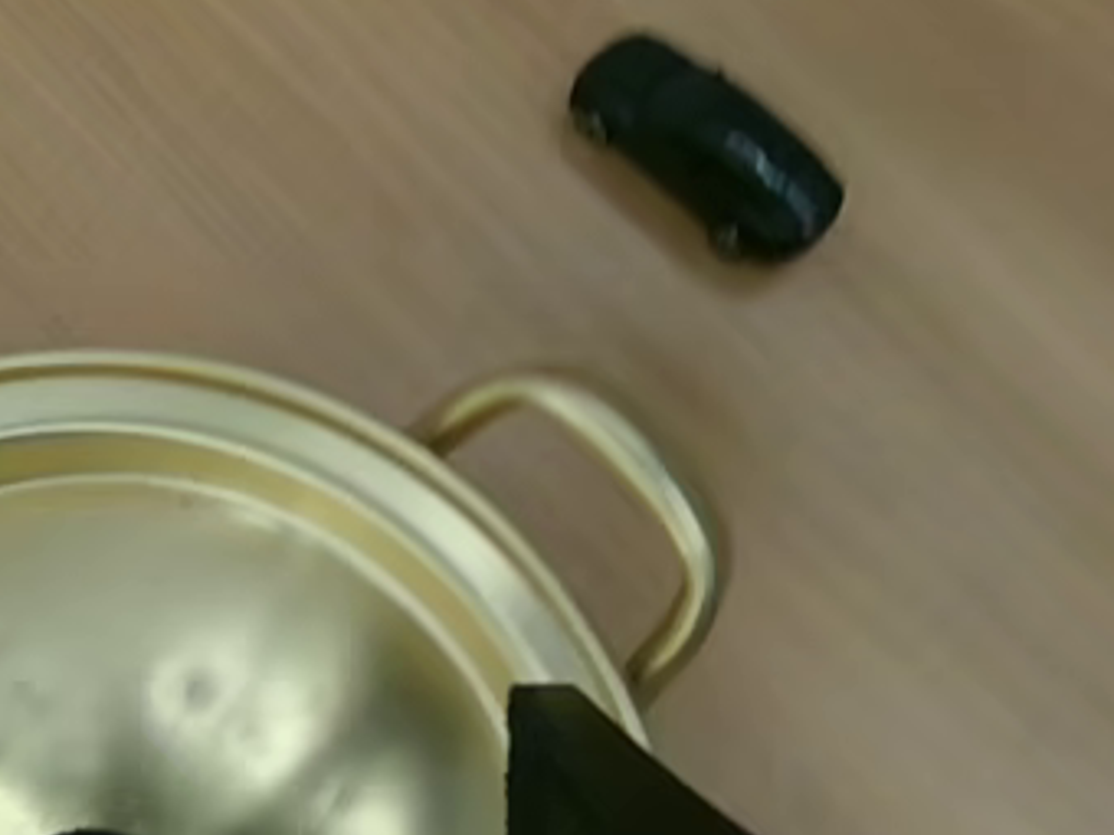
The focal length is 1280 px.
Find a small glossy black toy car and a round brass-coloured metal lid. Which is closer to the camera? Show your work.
Small glossy black toy car: at (696, 132), depth ≈ 28.6 cm
Round brass-coloured metal lid: at (230, 630), depth ≈ 19.5 cm
Comparison: 19.5 < 28.6
Closer to the camera: round brass-coloured metal lid
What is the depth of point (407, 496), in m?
0.199
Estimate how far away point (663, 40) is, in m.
0.301
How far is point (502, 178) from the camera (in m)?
0.302
